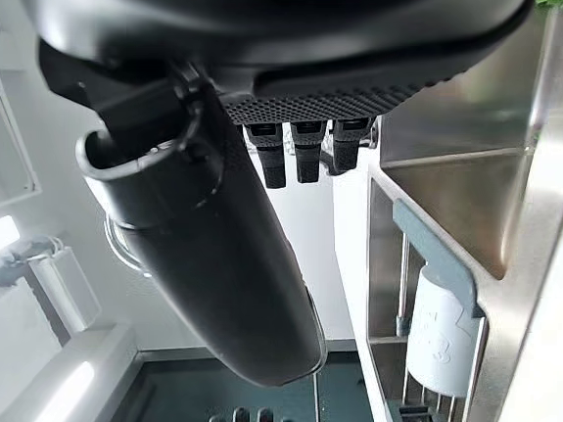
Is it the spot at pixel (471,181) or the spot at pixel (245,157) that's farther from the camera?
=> the spot at pixel (471,181)
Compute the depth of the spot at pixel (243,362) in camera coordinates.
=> approx. 7.9 centimetres
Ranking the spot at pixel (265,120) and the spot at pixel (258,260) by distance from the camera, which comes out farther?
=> the spot at pixel (265,120)
